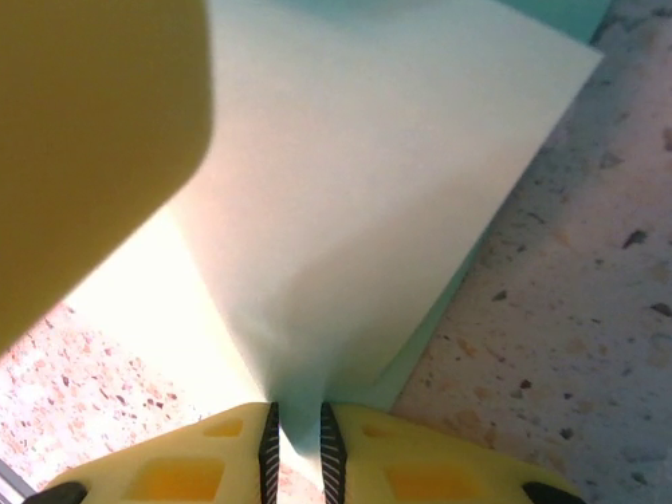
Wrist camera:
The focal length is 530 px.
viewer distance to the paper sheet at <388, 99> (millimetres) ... 64
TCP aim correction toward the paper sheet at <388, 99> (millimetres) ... right by 10 and up by 58
